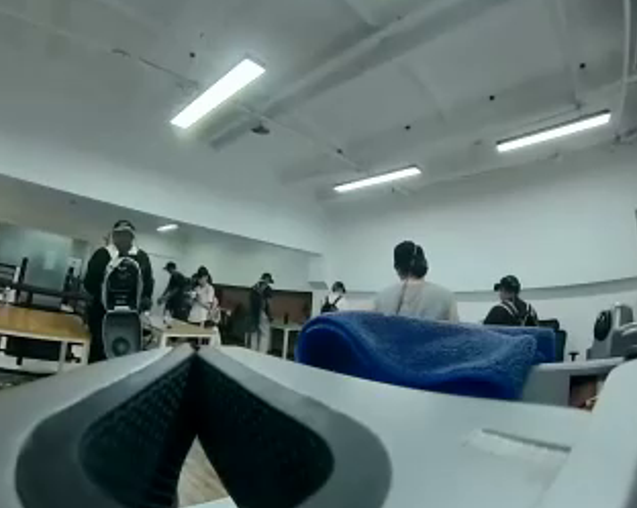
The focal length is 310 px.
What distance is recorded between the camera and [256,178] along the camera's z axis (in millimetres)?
4869

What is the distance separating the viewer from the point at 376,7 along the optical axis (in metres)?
2.204

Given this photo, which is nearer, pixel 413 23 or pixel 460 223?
pixel 413 23

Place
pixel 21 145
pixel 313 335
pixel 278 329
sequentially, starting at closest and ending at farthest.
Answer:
pixel 313 335, pixel 21 145, pixel 278 329

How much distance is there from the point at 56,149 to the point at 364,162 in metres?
4.221

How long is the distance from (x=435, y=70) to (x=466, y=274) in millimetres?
2946

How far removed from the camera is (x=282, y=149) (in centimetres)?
450.8

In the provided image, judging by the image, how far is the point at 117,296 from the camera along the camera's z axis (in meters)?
2.031

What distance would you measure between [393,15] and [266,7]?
3.586ft

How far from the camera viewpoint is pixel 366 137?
4144 mm

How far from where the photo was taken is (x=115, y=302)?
6.628 ft

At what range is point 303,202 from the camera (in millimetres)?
5748

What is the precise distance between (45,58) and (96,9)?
40.37 inches

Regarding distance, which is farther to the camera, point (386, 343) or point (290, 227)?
point (290, 227)

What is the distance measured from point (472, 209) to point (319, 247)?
2.661 m

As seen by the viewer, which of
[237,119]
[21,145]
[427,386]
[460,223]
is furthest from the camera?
[460,223]

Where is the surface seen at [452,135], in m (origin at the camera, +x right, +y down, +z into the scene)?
(1.741, -1.389, 3.862)

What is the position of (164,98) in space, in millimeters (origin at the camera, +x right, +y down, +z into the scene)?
(-1758, -1880, 3078)

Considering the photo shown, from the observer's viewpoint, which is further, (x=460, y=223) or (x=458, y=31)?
(x=460, y=223)

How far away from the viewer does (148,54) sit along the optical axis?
238.0 centimetres

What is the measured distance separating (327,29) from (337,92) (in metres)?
0.866

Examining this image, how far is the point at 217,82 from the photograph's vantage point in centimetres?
196.8

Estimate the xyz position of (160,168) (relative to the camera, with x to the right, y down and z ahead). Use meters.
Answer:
(-2.002, -1.100, 3.523)
